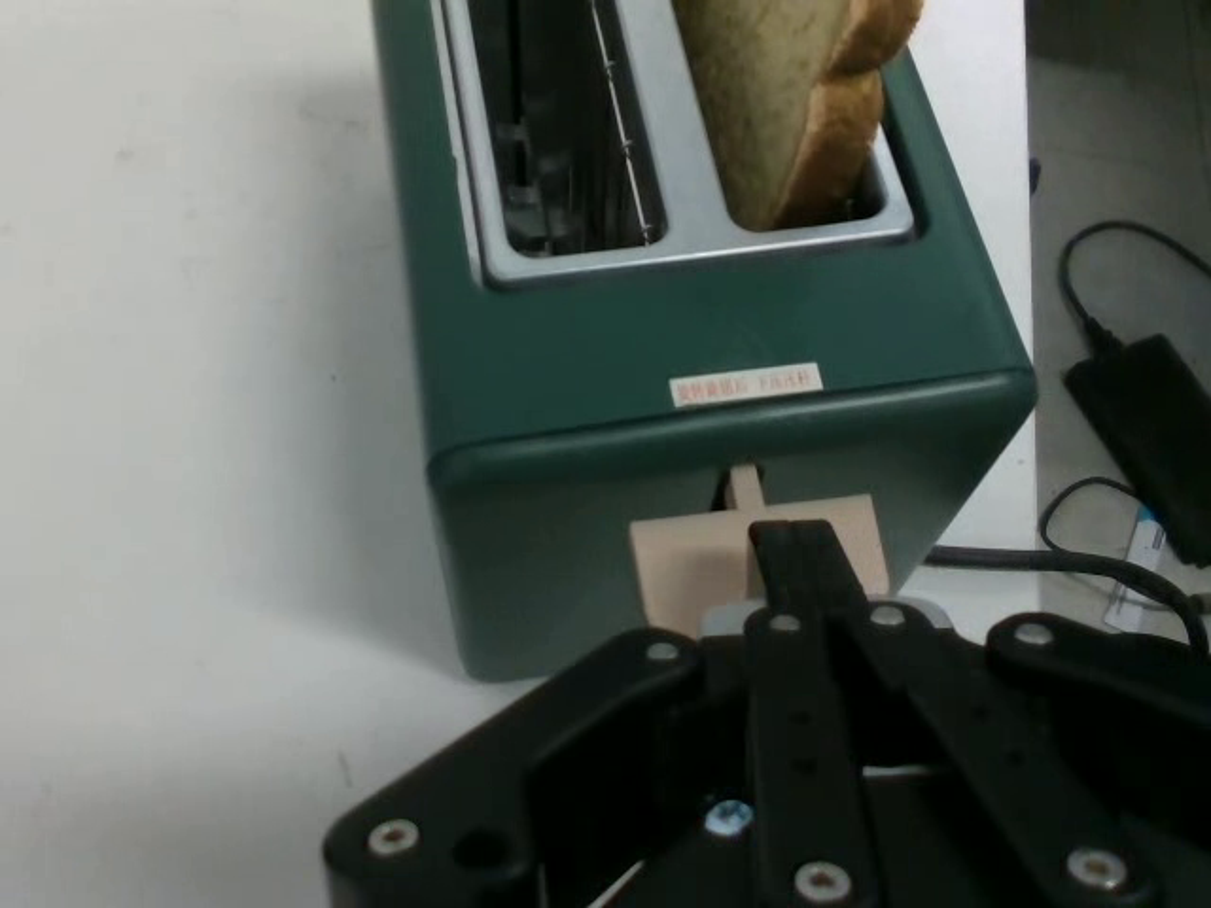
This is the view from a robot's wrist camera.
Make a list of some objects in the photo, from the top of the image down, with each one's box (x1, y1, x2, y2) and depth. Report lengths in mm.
bread slice: [674, 0, 921, 231], 259 mm
green toaster: [375, 0, 1035, 679], 231 mm
black power adapter: [1065, 333, 1211, 568], 1055 mm

